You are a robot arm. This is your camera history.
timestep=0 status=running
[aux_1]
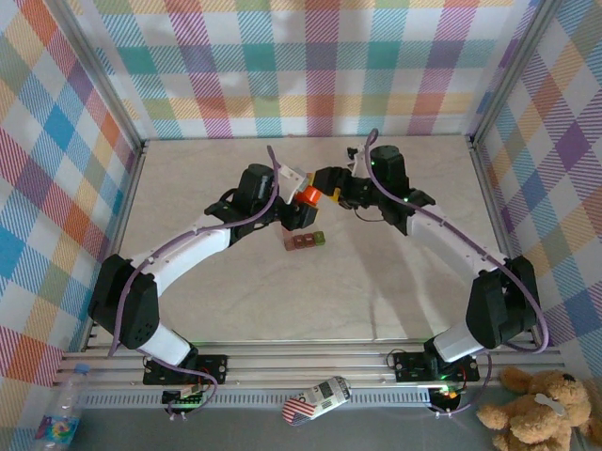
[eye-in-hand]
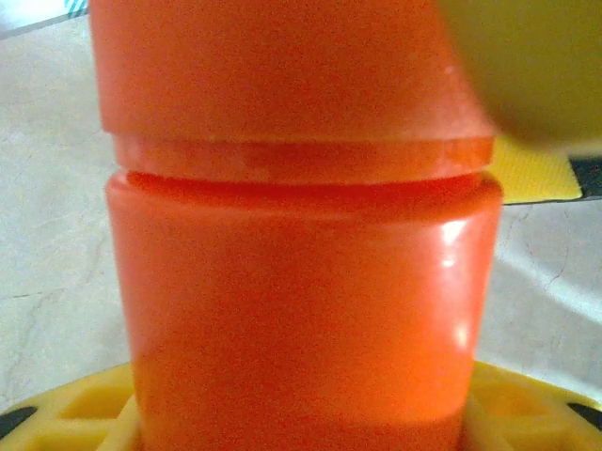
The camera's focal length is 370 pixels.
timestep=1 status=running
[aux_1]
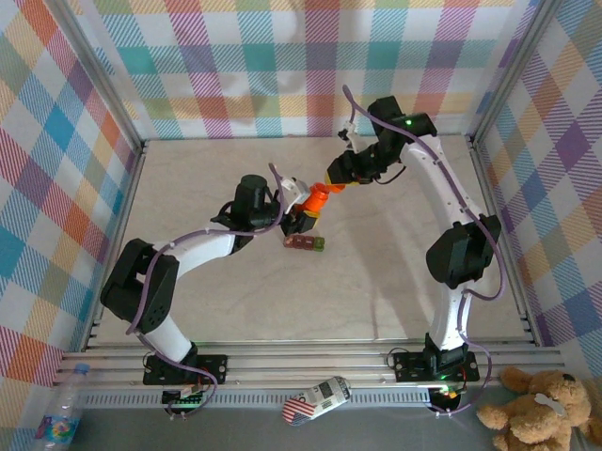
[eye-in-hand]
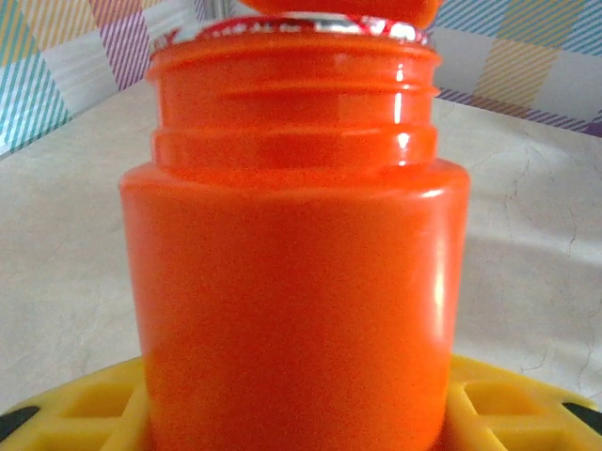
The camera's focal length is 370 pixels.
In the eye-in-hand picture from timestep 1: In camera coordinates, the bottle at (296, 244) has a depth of 0.046 m.
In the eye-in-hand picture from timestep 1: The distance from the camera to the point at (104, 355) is 0.262 m.
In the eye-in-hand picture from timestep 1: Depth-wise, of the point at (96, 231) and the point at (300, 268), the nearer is the point at (300, 268).
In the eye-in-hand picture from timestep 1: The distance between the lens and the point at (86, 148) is 0.430 m.
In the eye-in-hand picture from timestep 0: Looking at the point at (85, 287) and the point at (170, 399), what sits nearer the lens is the point at (170, 399).
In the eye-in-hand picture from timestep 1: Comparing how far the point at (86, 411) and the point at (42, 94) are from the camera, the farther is the point at (42, 94).
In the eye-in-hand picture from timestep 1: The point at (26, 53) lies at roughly 0.413 m from the camera.
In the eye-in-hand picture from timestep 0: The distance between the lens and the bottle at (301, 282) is 0.046 m.
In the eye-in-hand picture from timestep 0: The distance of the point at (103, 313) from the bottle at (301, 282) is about 0.269 m.
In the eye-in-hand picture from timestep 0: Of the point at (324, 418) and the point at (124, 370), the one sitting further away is the point at (124, 370).
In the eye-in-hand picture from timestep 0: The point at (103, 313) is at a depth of 0.268 m.
